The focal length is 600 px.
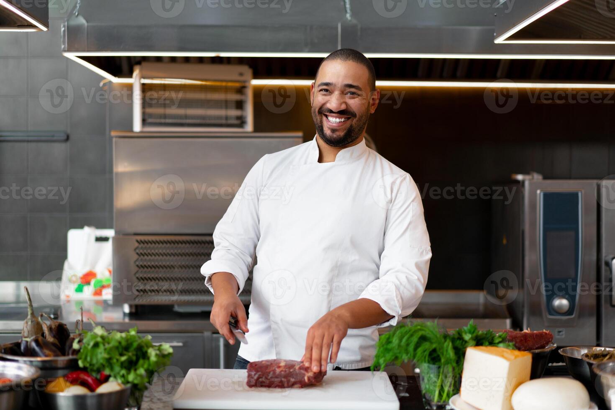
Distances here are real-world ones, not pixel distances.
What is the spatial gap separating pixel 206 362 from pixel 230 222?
1.02 metres

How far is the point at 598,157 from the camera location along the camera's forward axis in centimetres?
331

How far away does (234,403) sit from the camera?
1.28 metres

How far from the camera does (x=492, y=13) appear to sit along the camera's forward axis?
2637 mm

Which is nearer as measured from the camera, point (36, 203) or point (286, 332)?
point (286, 332)

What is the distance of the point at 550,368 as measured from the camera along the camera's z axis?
5.08ft

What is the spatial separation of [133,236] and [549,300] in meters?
1.96

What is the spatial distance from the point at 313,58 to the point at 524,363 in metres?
2.07

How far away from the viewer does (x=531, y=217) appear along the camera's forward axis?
108 inches

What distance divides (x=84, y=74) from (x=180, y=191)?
105 cm

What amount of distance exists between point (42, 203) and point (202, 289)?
1.20 metres

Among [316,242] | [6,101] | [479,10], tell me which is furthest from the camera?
[6,101]

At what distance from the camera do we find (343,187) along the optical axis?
182 centimetres

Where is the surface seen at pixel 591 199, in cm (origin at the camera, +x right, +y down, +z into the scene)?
(130, -2, 273)

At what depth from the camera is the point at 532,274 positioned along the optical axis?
9.01 feet

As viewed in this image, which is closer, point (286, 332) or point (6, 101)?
point (286, 332)

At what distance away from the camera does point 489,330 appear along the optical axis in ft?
4.62

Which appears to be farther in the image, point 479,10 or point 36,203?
point 36,203

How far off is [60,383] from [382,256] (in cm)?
93

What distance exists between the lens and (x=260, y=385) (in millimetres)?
1376

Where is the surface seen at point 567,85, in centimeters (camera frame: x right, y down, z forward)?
(139, -64, 319)

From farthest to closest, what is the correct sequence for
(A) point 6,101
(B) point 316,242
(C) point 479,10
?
(A) point 6,101 > (C) point 479,10 > (B) point 316,242

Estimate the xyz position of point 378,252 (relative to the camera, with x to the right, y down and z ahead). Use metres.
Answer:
(0.21, 0.14, 1.78)
